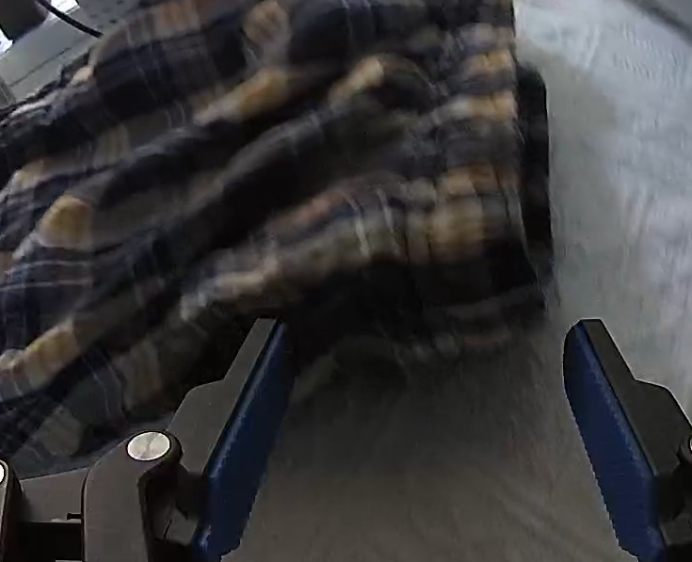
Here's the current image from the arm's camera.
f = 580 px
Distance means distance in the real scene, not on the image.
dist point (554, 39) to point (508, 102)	10 cm
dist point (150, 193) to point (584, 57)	16 cm
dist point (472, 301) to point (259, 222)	6 cm
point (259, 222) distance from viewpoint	14 cm
